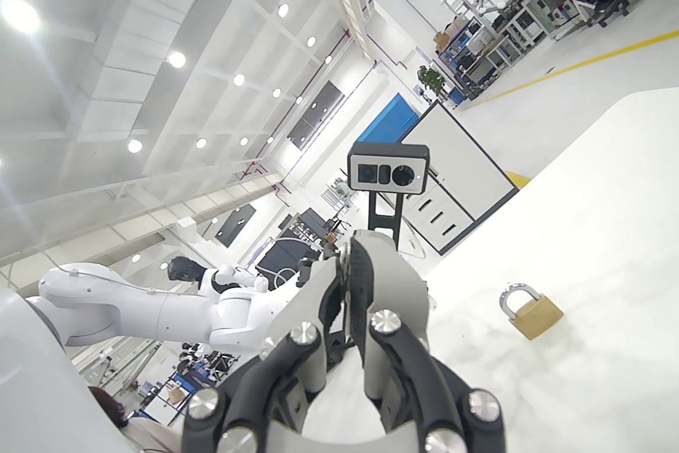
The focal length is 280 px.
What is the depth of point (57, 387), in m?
0.334
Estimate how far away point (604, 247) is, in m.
0.294
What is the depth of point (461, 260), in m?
0.537
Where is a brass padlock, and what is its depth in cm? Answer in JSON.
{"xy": [535, 317], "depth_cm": 28.7}
